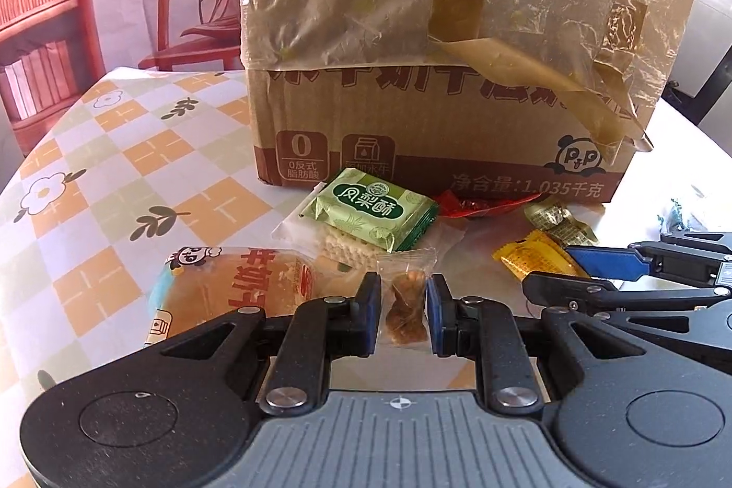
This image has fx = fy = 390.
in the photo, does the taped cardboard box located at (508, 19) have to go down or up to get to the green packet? Down.
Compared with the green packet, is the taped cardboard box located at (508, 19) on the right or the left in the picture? Right.
